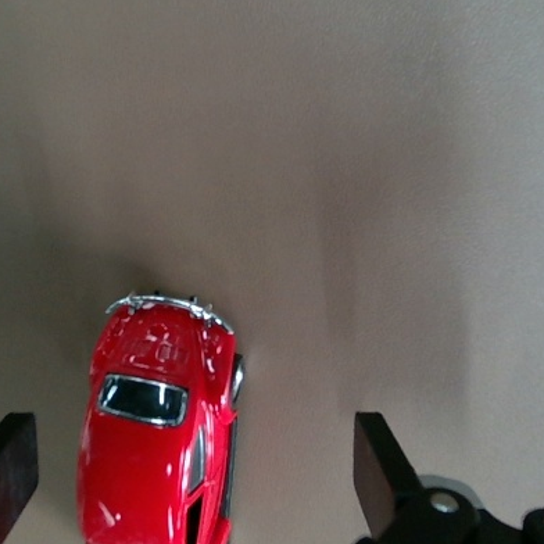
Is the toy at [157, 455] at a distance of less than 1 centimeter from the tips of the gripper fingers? No
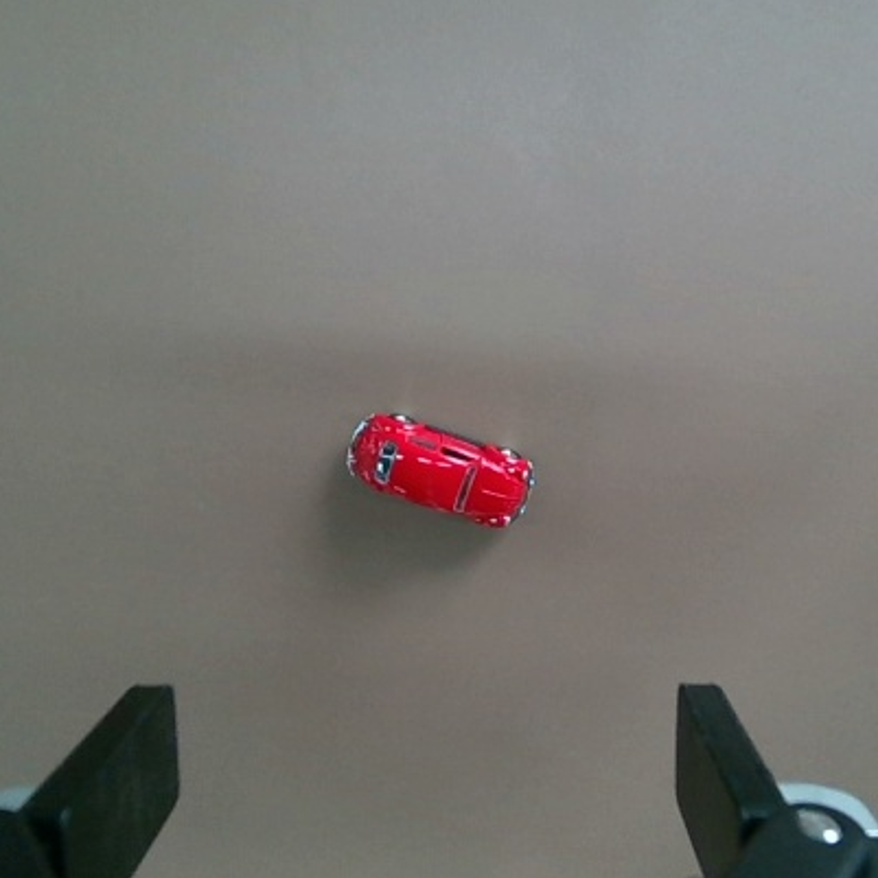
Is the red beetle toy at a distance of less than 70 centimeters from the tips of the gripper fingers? Yes
